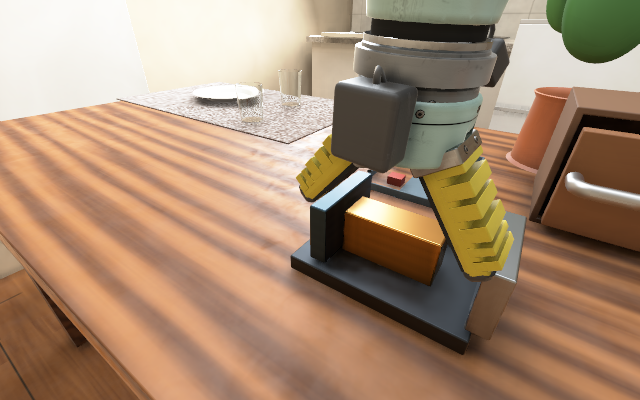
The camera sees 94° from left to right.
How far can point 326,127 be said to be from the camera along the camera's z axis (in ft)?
2.546

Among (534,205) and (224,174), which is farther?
(224,174)

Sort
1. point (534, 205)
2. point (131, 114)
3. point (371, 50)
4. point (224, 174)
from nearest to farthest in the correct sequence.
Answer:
1. point (371, 50)
2. point (534, 205)
3. point (224, 174)
4. point (131, 114)

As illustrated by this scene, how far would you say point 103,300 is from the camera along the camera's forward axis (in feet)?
0.947

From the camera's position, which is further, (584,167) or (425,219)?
(584,167)

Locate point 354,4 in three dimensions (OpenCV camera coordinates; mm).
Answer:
(314, -1777, 2734)

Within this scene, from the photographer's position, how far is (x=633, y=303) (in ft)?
0.960

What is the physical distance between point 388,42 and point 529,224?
38.7 centimetres

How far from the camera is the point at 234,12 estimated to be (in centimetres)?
186.4

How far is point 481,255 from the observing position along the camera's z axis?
0.164 metres

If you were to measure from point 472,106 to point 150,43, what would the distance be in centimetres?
182.5

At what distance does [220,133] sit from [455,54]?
678 millimetres

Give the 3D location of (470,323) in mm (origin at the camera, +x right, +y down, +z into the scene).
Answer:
(119, 98, 238)

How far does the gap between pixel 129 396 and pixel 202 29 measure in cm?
177.4

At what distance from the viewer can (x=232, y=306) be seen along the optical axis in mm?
284

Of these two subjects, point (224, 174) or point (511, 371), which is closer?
point (511, 371)

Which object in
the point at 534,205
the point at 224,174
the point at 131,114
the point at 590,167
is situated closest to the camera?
the point at 590,167

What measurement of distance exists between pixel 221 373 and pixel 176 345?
0.049 m

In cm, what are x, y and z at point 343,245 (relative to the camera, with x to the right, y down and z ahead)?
(2.5, 4.9, 32.6)

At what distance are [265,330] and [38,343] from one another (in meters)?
1.279

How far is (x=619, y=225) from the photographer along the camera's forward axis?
344 mm

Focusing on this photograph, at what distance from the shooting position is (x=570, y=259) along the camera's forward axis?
347 millimetres

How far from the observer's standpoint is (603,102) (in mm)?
356
